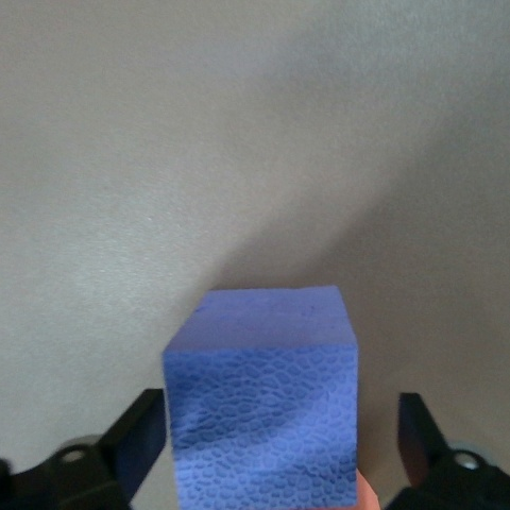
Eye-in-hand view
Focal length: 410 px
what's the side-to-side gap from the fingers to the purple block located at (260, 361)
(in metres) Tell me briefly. Roughly 0.004 m left.
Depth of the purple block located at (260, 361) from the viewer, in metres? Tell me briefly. 0.123 m from the camera.
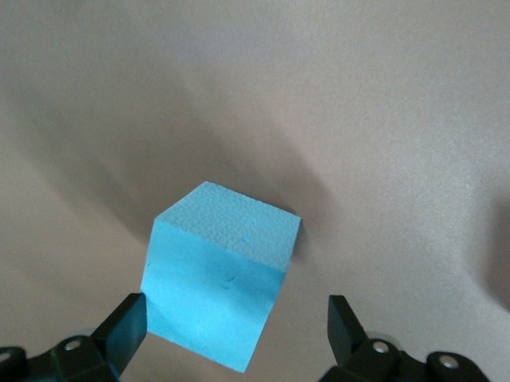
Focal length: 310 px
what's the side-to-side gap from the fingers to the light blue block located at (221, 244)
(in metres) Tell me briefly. Roughly 0.004 m left.
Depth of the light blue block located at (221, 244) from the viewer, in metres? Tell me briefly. 0.125 m from the camera.
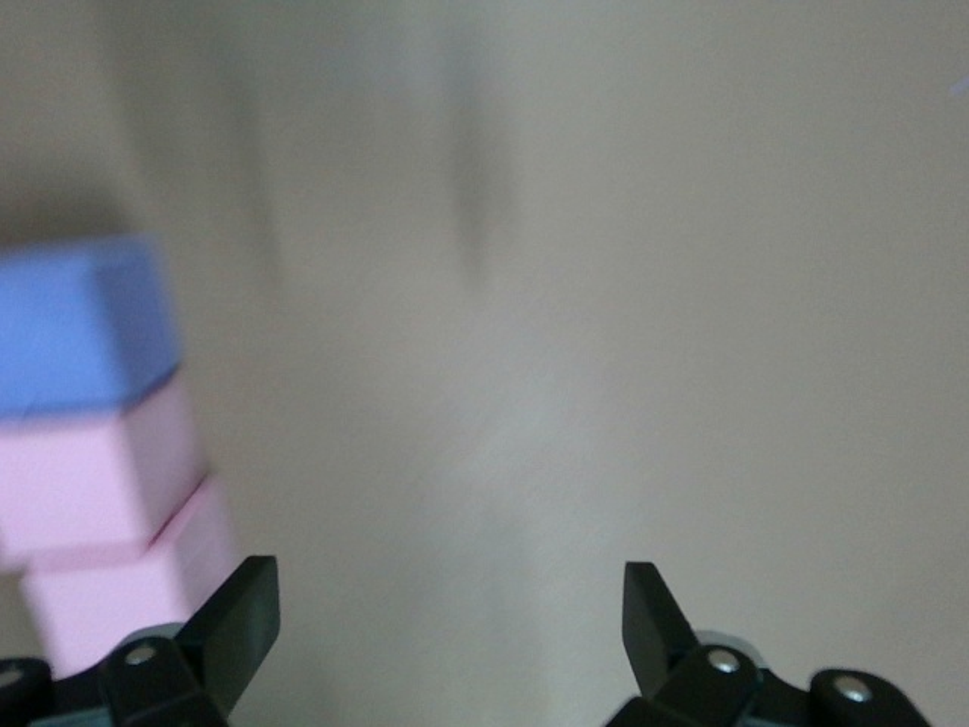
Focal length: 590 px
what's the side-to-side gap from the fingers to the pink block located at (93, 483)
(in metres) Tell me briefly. Roughly 0.155 m left.
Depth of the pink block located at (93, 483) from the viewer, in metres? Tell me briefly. 0.242 m from the camera.
